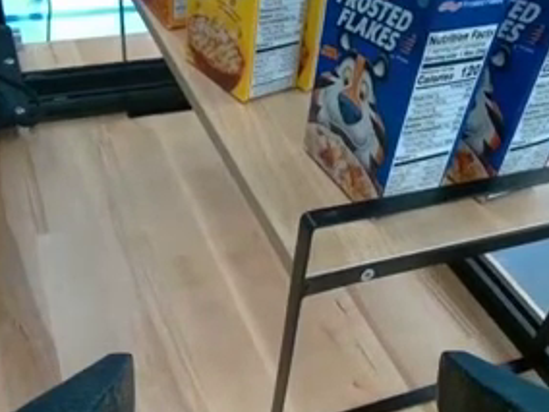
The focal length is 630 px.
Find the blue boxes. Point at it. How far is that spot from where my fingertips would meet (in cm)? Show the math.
Where the fingertips would meet: at (297, 377), depth ≈ 10.9 cm
Blue boxes: at (377, 55), depth ≈ 28.5 cm
Ahead = object depth - fingertip depth = 28.5 - 10.9 = 17.6 cm
Right of the fingertips ≈ 5.4 cm
Down from the fingertips ≈ -11.6 cm
Total distance = √(ahead² + right² + down²) = √(17.6² + 5.4² + (-11.6)²) = 21.8 cm
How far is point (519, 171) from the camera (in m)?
0.333
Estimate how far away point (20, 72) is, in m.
0.634
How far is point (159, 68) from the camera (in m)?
0.699
